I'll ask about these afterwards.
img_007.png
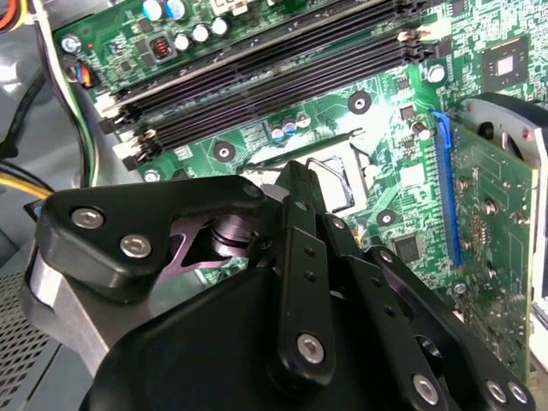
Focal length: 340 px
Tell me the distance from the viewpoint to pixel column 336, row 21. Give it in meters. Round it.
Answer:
roughly 0.15 metres
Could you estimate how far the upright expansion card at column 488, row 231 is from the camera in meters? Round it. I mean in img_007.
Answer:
roughly 0.16 metres
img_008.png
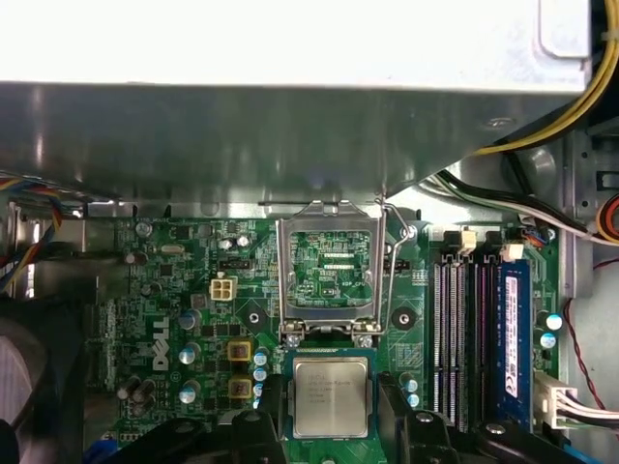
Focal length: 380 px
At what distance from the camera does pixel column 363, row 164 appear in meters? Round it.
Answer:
roughly 0.10 metres
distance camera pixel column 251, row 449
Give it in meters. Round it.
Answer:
roughly 0.09 metres
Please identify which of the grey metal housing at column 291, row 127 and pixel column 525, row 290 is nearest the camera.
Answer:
the grey metal housing at column 291, row 127
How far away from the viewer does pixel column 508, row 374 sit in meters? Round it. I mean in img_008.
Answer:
roughly 0.17 metres
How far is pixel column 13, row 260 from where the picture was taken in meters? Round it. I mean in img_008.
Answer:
roughly 0.15 metres
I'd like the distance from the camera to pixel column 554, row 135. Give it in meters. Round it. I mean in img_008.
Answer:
roughly 0.15 metres
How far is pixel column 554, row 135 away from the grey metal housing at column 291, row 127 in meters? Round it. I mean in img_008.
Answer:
roughly 0.13 metres
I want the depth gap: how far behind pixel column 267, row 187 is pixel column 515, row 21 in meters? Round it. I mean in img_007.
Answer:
roughly 0.02 metres
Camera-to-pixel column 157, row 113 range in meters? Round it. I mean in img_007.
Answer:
roughly 0.17 metres
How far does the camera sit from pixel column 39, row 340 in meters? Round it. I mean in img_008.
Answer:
roughly 0.12 metres
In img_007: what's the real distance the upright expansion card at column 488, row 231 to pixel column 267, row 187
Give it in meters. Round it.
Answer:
roughly 0.11 metres
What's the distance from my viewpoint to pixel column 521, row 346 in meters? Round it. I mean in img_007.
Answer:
roughly 0.17 metres
